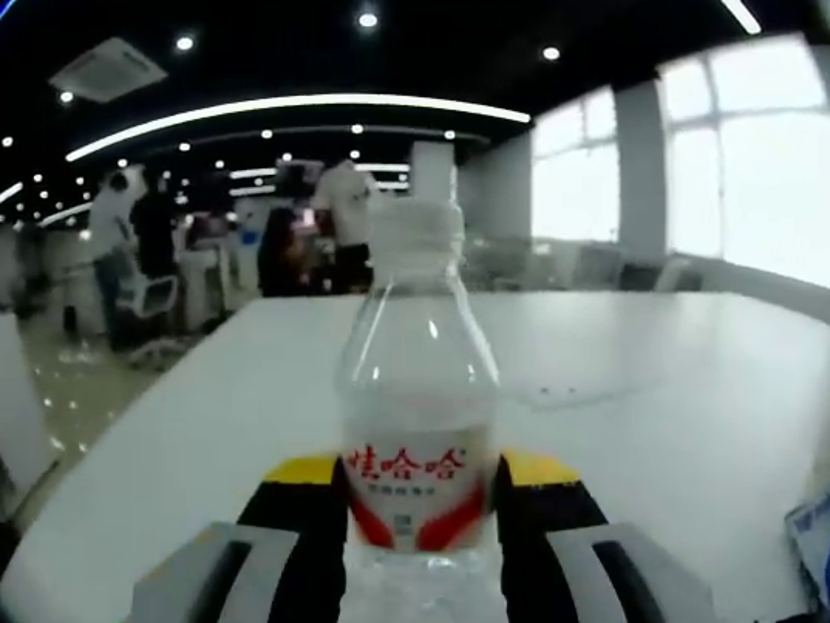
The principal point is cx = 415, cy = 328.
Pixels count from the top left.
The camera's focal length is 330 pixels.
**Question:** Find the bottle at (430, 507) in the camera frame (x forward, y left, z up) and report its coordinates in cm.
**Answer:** (8.4, -0.4, -5.6)

